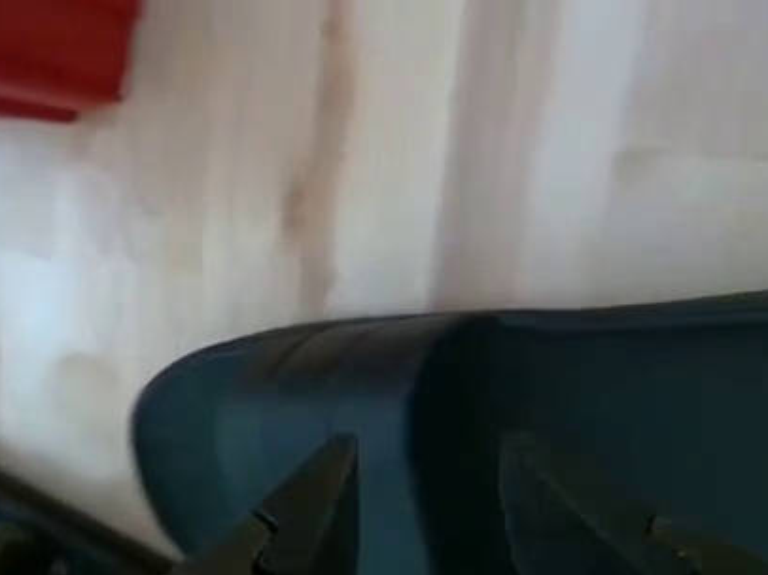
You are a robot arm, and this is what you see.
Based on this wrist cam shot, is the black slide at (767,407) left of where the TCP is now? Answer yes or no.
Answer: no
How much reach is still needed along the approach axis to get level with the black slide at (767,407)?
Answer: approximately 1.1 inches
